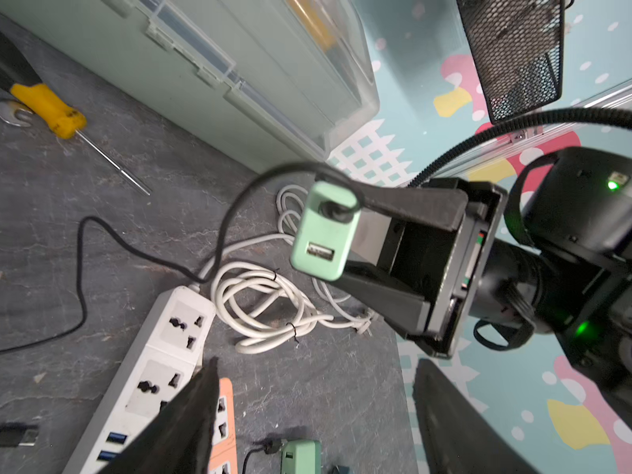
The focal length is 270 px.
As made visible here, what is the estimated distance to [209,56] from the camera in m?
0.243

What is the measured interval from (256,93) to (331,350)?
1.257 ft

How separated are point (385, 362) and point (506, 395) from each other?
0.828ft

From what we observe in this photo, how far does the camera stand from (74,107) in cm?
24.9

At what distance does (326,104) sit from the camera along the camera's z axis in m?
0.334

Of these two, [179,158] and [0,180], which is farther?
[179,158]

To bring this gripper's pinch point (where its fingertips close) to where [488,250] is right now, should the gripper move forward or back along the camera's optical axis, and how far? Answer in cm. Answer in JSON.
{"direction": "forward", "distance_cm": 5.0}

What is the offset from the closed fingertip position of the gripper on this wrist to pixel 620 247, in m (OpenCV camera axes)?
(0.181, -0.042, 0.062)

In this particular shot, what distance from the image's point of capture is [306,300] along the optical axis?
39.3cm

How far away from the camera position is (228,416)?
253mm

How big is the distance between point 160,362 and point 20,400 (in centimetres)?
8.1

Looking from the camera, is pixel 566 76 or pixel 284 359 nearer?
pixel 284 359

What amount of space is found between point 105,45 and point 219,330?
0.283 m

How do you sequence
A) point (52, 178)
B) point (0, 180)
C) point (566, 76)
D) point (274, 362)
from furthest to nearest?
point (566, 76), point (274, 362), point (52, 178), point (0, 180)

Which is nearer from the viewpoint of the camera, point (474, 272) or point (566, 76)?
point (474, 272)

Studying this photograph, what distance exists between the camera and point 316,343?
1.416 ft

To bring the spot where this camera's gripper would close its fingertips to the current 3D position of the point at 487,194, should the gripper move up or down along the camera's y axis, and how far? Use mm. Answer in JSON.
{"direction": "up", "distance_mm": 71}

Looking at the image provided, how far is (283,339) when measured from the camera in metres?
0.310

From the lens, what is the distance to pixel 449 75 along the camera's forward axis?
1.749ft

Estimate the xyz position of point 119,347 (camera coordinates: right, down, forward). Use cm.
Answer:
(-16.7, 8.8, 22.6)

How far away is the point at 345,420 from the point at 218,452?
25.7cm

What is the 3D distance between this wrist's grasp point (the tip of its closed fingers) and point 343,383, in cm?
41.0

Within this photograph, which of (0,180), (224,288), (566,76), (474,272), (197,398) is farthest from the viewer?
(566,76)

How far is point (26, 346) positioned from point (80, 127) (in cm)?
17.1

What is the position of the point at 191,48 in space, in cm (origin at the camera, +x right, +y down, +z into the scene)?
(-11.3, -16.0, 23.4)

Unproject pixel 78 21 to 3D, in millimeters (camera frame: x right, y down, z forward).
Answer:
(-199, -168, 215)

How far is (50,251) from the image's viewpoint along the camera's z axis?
0.684 ft
